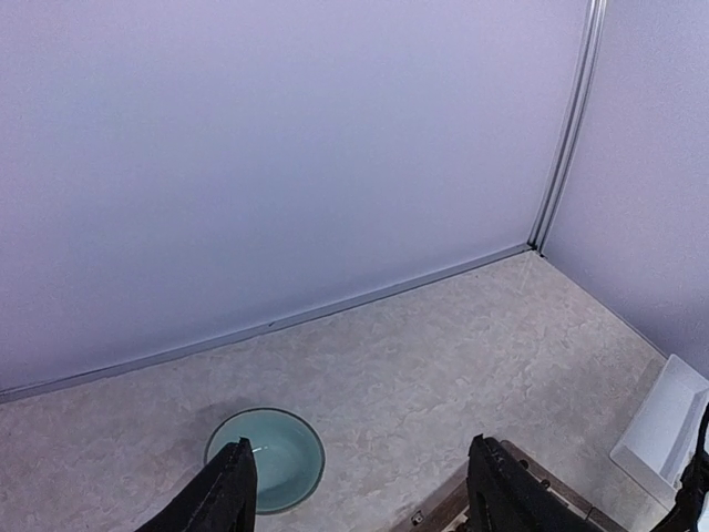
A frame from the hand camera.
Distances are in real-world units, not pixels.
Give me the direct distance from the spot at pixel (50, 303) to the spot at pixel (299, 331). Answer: around 0.365 meters
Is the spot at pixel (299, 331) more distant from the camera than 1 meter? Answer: nope
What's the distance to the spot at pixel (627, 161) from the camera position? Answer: around 0.628 meters
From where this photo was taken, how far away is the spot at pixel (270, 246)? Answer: around 0.538 meters
